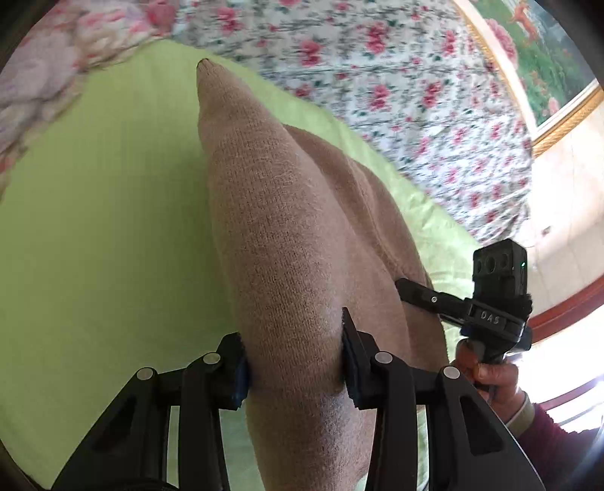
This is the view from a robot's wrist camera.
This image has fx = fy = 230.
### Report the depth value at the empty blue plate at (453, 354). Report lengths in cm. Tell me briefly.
There isn't an empty blue plate in this view.

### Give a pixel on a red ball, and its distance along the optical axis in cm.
There isn't a red ball in this view.

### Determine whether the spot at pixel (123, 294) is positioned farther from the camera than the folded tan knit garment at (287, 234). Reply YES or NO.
YES

